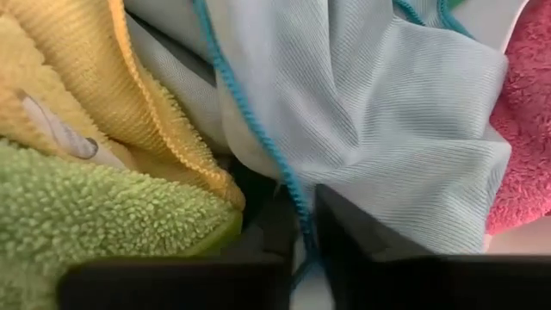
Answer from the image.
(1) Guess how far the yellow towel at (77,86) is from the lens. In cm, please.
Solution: It's roughly 8.4 centimetres from the lens.
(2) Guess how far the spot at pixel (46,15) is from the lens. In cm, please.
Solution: It's roughly 8.0 centimetres from the lens.
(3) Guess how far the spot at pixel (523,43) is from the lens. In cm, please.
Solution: It's roughly 12.9 centimetres from the lens.
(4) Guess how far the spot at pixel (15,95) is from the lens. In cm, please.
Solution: It's roughly 6.7 centimetres from the lens.
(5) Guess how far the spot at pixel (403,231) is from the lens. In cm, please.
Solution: It's roughly 9.9 centimetres from the lens.
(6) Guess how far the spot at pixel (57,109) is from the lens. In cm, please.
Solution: It's roughly 7.5 centimetres from the lens.
